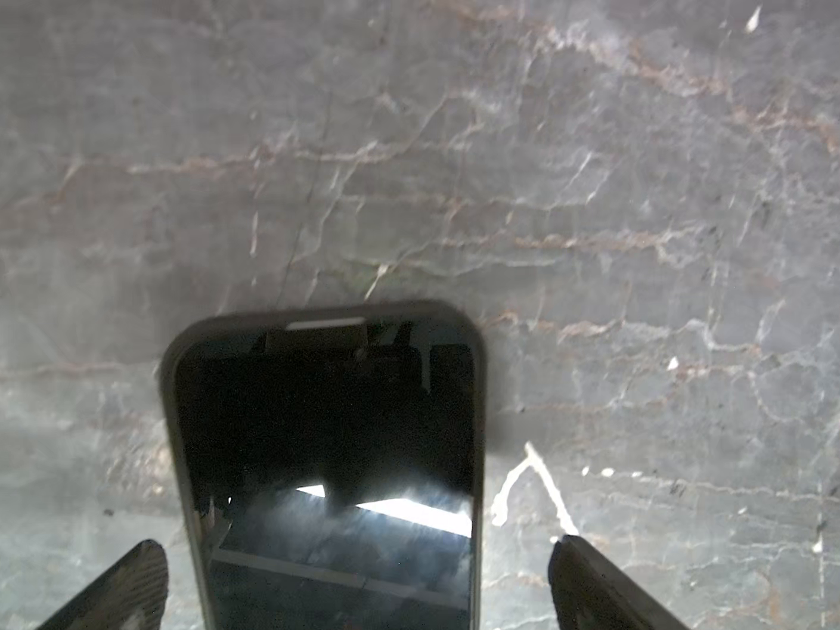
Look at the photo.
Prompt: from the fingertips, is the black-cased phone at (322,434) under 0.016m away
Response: No.

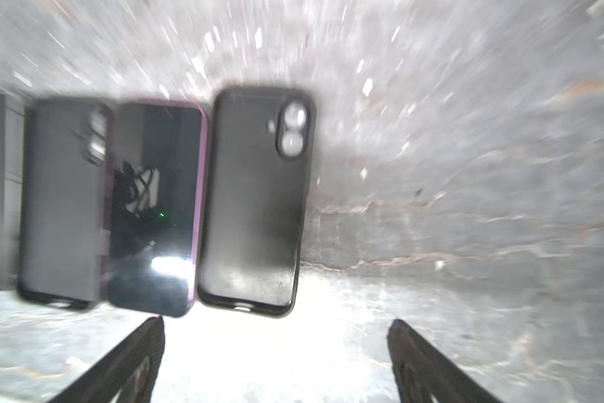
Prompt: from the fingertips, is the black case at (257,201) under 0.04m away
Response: No.

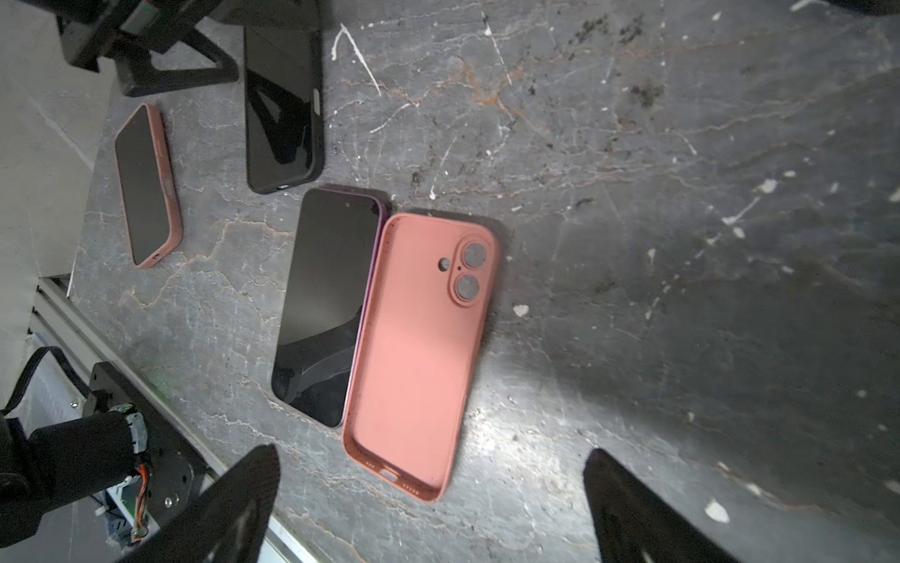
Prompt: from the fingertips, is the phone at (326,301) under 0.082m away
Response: No.

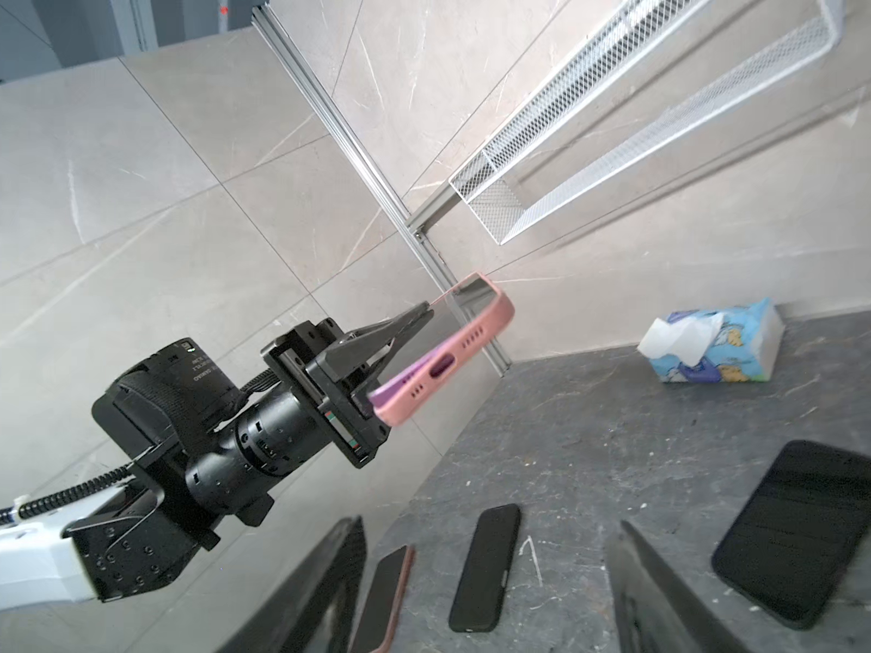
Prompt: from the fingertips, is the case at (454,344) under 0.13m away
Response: Yes.

